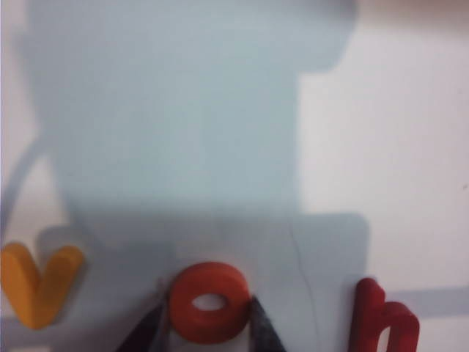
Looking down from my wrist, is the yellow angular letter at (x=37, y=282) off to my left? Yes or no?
Yes

